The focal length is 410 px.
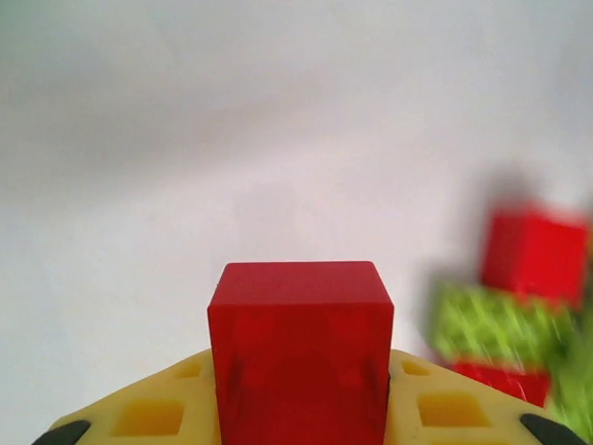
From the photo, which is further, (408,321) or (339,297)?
(408,321)

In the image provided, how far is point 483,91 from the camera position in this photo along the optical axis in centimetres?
20.5

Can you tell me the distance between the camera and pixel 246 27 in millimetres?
195

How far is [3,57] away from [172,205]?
0.337 feet

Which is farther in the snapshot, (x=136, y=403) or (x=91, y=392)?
(x=91, y=392)

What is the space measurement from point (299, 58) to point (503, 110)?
108mm

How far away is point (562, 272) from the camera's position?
0.179m

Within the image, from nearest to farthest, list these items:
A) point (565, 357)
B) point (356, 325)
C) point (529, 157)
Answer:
point (356, 325)
point (565, 357)
point (529, 157)

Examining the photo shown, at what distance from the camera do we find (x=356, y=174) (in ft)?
0.661

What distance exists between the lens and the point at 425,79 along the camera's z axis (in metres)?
0.203

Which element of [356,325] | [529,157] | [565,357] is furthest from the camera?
[529,157]

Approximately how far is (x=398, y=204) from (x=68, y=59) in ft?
0.567

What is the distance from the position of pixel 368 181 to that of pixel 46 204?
0.155 metres

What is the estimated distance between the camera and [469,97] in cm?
20.5

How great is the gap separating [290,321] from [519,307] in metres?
0.167

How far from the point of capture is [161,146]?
0.635 ft

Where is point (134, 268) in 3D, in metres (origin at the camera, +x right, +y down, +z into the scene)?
(-0.078, 0.022, 0.194)

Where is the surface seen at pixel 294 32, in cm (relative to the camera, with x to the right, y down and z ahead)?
(-0.1, -9.3, 19.7)

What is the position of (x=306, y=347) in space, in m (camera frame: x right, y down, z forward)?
(0.002, 0.021, 0.068)

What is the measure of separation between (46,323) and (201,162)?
107 mm

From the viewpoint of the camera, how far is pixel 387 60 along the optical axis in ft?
0.659

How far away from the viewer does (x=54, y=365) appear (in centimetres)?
19.3

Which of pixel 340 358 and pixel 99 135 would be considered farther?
pixel 99 135
